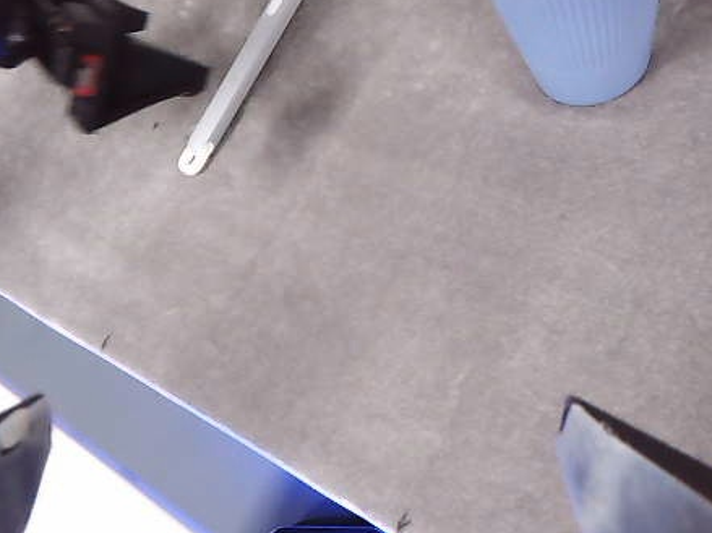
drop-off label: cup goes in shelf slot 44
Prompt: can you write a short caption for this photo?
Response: a robot's view of a grey surface with a light blue cup and a slim pale stick near the top.

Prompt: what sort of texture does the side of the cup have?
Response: it has fine ridges running up and down its side.

Prompt: Can you tell if pixel (177,276) is closer to the camera than pixel (477,407)? Yes or no?
Response: no

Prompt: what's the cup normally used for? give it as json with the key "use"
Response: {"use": "holding drinks"}

Prompt: What's the difference between how far the point near (257,47) is and how far pixel (529,51) is from the camera (centimetres)?
Response: 12.7 cm

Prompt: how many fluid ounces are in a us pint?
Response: there are 16 us fluid ounces in a us pint.

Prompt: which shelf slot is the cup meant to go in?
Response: it's meant to go in shelf slot 44.

Prompt: Does pixel (596,287) or pixel (701,504) sit farther from the camera?
Response: pixel (596,287)

